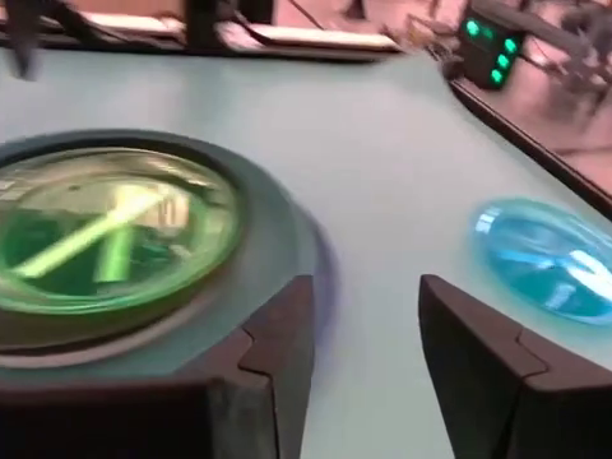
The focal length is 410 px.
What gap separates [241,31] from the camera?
0.64 metres

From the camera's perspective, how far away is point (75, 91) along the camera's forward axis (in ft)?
1.55

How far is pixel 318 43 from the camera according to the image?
0.67m

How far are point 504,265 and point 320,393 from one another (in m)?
0.21

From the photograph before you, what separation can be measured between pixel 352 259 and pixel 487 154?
28.6 cm

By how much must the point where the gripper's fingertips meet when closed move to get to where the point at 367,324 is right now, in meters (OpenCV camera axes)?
(0.027, 0.049, 0.185)

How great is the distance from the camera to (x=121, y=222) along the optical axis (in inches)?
11.12

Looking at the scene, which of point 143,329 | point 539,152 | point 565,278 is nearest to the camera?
point 143,329

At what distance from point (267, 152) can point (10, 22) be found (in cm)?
22.8

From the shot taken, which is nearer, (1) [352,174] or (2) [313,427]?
(2) [313,427]

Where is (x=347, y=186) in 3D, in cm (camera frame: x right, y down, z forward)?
(4.2, -4.3, 41.6)

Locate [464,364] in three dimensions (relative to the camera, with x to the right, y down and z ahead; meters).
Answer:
(0.030, 0.026, 0.077)

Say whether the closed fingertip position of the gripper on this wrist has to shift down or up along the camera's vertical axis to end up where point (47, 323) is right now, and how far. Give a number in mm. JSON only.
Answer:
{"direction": "down", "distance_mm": 26}

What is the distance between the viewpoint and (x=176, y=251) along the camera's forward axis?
26.7 centimetres

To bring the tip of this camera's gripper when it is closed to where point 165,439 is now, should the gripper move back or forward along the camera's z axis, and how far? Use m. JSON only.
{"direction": "back", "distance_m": 0.071}

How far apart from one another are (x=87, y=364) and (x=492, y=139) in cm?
53.1

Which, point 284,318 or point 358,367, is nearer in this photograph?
point 284,318

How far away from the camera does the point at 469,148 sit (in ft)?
1.71

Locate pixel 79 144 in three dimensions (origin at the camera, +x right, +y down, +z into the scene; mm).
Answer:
(-165, -62, 313)

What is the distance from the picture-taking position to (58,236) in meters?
0.27

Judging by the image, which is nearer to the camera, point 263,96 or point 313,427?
point 313,427

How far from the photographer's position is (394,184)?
0.43 m

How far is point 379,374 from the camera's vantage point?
0.870 feet

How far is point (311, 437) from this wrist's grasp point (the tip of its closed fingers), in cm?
15.6

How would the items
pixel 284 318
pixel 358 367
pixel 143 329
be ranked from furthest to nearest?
pixel 358 367, pixel 143 329, pixel 284 318

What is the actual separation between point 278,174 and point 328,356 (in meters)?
0.20

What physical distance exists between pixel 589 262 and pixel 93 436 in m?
0.45
